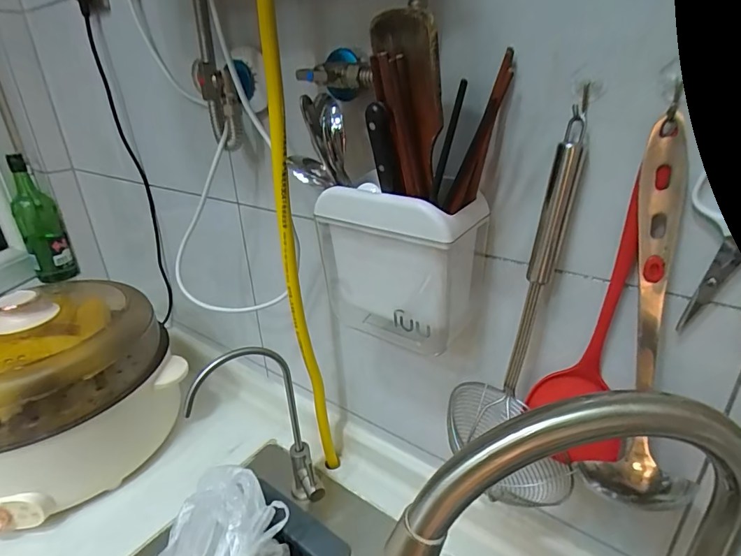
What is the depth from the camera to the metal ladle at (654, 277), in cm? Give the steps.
Edge pixels: (664, 115), (669, 506)
True span parallel to the image plane ≈ 29.9 cm
Span in pixels = sqrt((669 - 664)^2 + (506 - 115)^2) = 391 px
Focal length ≈ 430 px
Distance from the camera = focal length * true span / span in pixels = 430 * 29.9 / 391 = 32.9 cm
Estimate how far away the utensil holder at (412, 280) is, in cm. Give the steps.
Edge pixels: (313, 214), (490, 214)
True span parallel to the image plane ≈ 17.6 cm
Span in pixels = 490 - 313 = 177 px
Distance from the camera = focal length * true span / span in pixels = 430 * 17.6 / 177 = 42.8 cm
